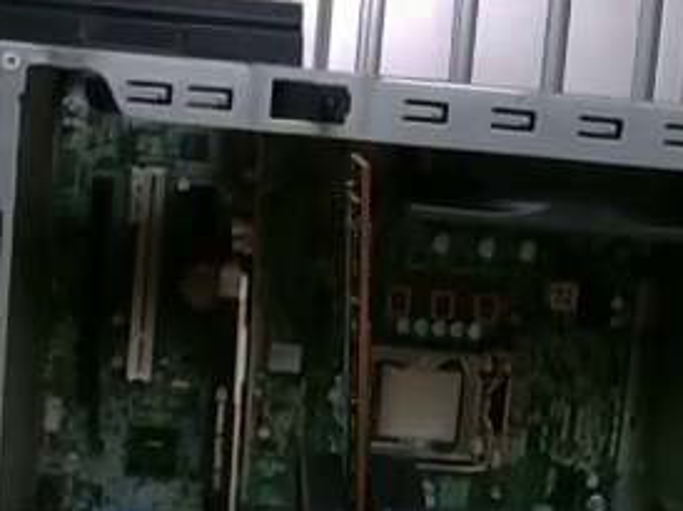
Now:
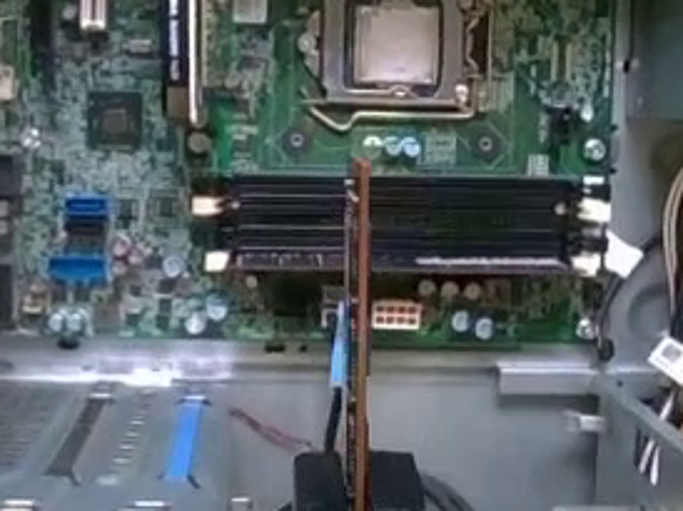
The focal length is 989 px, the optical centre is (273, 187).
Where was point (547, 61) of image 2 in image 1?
[558, 421]
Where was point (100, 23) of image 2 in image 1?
[145, 376]
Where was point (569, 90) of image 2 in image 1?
[577, 449]
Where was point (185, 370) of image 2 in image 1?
out of view
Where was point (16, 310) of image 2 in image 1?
out of view
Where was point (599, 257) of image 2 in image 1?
out of view
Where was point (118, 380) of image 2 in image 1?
out of view
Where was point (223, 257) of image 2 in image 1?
out of view
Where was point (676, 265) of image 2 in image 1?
out of view
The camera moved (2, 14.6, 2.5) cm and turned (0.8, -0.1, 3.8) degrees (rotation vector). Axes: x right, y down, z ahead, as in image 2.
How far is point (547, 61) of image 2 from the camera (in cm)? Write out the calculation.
Same point in image 1: (558, 421)
Lens distortion: small
Corrected for the turn = (558, 421) rotated by (-0.8, 0.1, -3.8) degrees = (576, 416)
Disparity in y = 416 - 61 = 355 px
Pixels from centre = 416 - 187 = 229 px
Depth = (focal length * move down - pixels from centre * move ahead) / disparity = (989 * 14.6 - 229 * 2.5) / 355 = (14439.4 - 572.5) / 355 = 13866.9 / 355 = 39.1 cm
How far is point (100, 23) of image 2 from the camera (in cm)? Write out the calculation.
Same point in image 1: (145, 376)
Lens distortion: small
Corrected for the turn = (145, 376) rotated by (-0.8, 0.1, -3.8) degrees = (160, 398)
Disparity in y = 398 - 23 = 375 px
Pixels from centre = 398 - 187 = 211 px
Depth = (focal length * move down - pixels from centre * move ahead) / disparity = (989 * 14.6 - 211 * 2.5) / 375 = (14439.4 - 527.5) / 375 = 13911.9 / 375 = 37.1 cm
